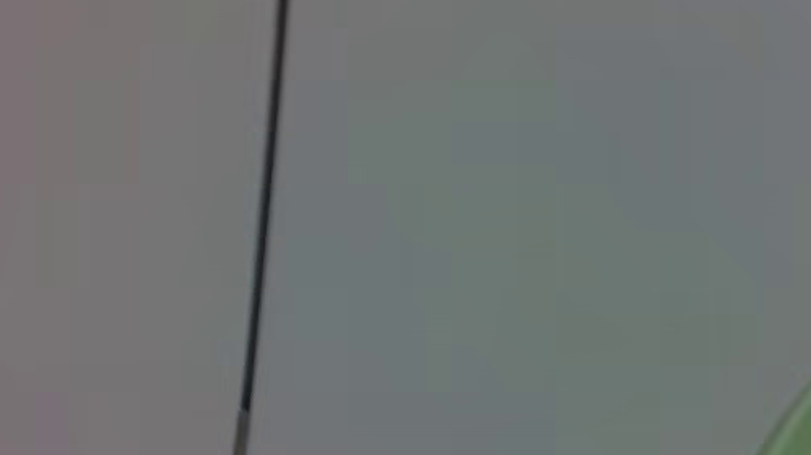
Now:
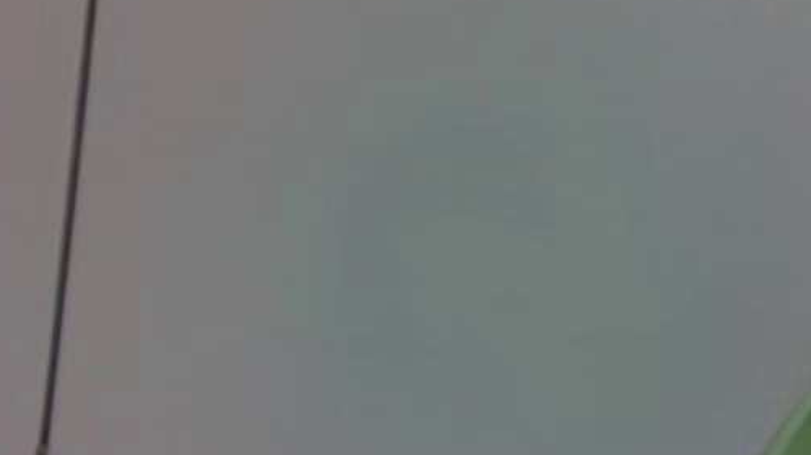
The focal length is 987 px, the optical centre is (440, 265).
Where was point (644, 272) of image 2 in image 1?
out of view
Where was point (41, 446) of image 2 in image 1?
[241, 410]
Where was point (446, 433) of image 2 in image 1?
[712, 435]
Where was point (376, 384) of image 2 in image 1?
[630, 371]
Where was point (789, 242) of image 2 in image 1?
out of view
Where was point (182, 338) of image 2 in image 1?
[403, 301]
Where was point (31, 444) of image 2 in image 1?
[231, 409]
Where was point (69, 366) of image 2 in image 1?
[273, 324]
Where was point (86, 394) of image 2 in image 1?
[293, 357]
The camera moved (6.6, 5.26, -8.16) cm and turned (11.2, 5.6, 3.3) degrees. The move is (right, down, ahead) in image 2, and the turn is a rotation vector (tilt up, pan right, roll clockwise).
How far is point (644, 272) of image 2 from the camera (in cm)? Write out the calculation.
Match in image 1: out of view, so can't triangulate
Depth: about 44.0 cm
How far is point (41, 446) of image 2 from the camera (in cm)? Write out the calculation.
Match in image 1: (241, 410)
Lens distortion: small
Without the rotation = (241, 410) rotated by (-11.2, -5.6, -3.3) degrees = (140, 638)
Disparity in y = 638 - 446 = 192 px
Pixels from centre = 638 - 265 = 373 px
Depth = (focal length * move down - pixels from centre * move ahead) / disparity = (987 * 5.26 - 373 * (-8.16)) / 192 = (5191.62 - (-3043.68)) / 192 = 8235.3 / 192 = 42.9 cm
